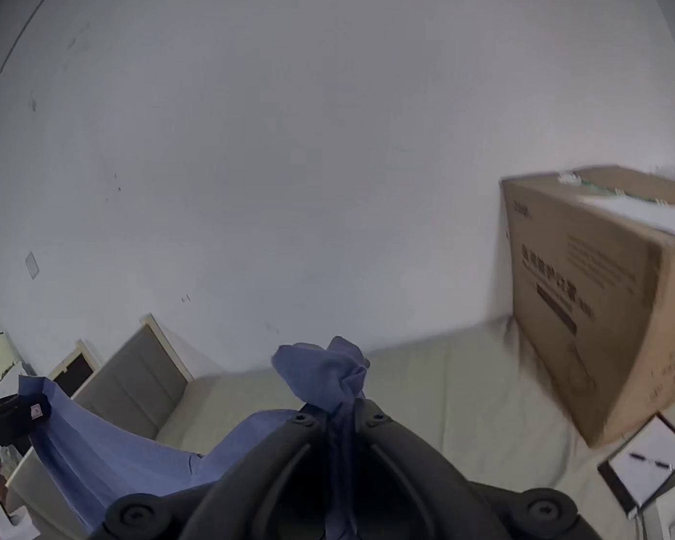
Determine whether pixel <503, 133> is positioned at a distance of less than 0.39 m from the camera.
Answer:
No
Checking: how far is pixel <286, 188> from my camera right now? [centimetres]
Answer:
About 83.2 cm
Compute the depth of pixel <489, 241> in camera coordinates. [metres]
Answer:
About 0.819 m
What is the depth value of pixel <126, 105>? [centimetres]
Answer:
About 74.0 cm
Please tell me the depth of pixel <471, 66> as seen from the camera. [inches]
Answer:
About 23.8 in
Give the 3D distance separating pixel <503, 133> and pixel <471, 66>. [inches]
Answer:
About 8.8 in
